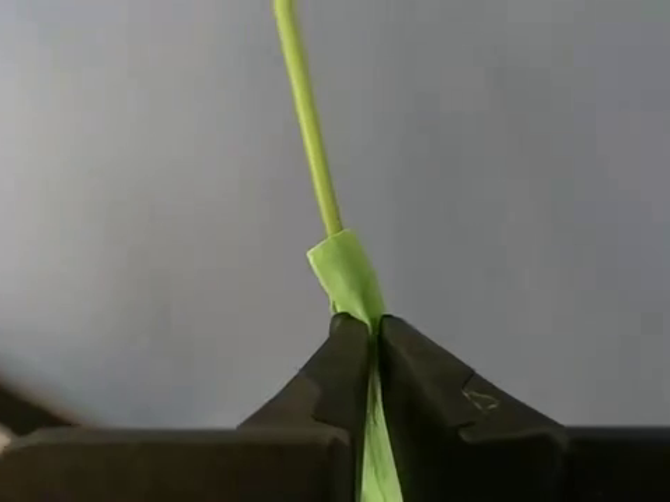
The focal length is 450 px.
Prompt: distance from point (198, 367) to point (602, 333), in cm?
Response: Close to 14.7 centimetres.

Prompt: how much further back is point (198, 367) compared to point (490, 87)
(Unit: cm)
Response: About 6.1 centimetres further away.

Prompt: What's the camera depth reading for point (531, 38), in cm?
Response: About 11.6 centimetres.

